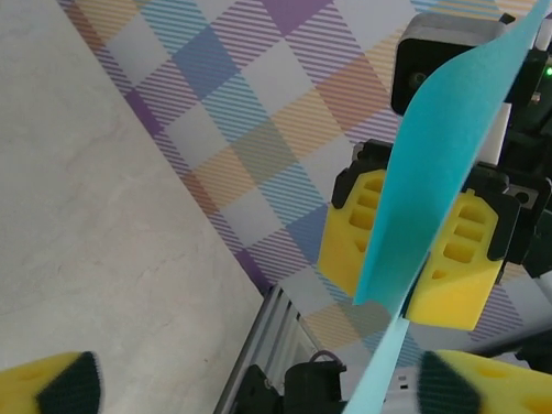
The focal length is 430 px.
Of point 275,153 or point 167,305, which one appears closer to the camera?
point 167,305

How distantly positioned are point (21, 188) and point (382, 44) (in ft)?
1.73

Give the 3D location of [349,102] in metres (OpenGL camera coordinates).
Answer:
(0.115, 0.165, -0.692)

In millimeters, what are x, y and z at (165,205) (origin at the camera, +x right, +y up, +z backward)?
(-165, 2, -635)

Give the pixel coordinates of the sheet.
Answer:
(446, 153)

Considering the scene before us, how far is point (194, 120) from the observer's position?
0.75m

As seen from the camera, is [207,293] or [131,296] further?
[207,293]

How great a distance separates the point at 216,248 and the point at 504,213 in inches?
21.69

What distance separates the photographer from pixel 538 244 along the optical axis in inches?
11.42

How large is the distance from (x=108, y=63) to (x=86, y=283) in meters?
0.46

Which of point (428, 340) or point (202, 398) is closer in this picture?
point (202, 398)

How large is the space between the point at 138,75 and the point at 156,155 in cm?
17.1

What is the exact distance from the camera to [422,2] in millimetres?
626

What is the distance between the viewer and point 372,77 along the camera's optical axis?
0.67m

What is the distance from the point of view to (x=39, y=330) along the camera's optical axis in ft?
1.23

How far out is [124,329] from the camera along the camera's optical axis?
45.9cm

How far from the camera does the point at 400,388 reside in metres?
0.44

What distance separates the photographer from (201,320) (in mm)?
577
